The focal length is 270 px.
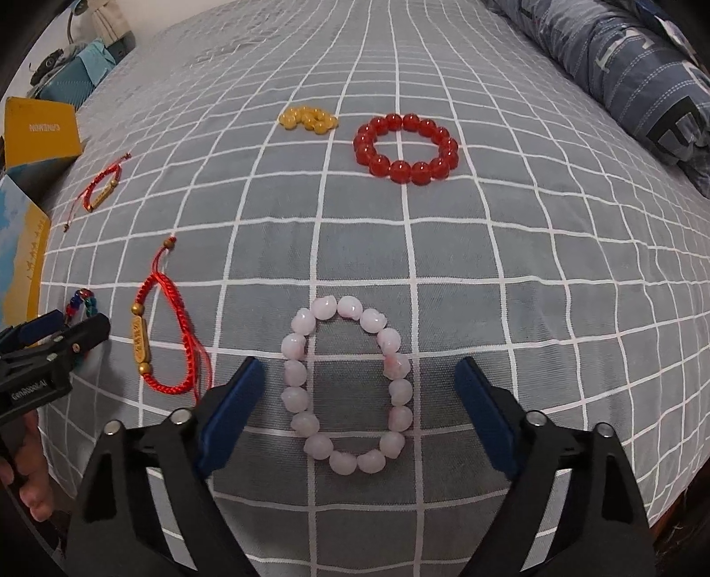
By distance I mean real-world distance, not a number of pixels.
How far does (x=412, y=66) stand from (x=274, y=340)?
333 millimetres

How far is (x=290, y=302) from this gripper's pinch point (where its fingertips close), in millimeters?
47

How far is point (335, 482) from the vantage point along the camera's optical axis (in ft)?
0.322

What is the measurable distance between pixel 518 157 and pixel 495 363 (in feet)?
0.518

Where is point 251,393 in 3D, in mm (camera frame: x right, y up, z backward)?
(-44, -42, -97)

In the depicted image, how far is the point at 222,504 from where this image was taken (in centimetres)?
8.8

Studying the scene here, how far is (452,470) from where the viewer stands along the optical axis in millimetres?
99

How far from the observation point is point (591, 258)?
5.42 inches

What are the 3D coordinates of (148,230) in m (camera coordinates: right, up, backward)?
(-0.152, 0.042, -0.147)

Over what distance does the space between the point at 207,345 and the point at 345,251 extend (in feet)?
0.286

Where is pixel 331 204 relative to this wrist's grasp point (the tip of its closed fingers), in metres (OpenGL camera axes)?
(-0.019, 0.086, -0.023)

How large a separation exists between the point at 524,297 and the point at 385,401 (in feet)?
0.300

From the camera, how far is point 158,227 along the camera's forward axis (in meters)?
0.148

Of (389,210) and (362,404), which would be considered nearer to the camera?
(362,404)

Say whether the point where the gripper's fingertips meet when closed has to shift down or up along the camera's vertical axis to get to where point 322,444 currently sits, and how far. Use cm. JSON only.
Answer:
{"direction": "down", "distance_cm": 3.1}

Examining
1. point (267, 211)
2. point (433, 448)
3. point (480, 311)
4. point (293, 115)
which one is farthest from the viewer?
point (293, 115)

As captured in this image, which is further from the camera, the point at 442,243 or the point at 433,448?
the point at 442,243

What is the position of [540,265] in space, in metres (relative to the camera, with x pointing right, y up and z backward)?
(0.105, 0.014, -0.137)

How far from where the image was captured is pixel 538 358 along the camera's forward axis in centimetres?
11.8

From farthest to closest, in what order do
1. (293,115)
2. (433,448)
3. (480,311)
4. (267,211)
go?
1. (293,115)
2. (267,211)
3. (480,311)
4. (433,448)

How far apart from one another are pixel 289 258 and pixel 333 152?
0.282ft

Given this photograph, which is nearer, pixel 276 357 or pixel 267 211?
pixel 276 357

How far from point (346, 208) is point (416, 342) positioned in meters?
0.083

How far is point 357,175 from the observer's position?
161 mm

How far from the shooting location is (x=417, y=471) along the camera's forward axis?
10.0 cm

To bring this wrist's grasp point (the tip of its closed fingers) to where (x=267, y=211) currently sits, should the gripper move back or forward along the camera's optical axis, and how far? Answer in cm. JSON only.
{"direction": "forward", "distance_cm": 2.1}

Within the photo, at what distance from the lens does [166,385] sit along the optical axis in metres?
0.109
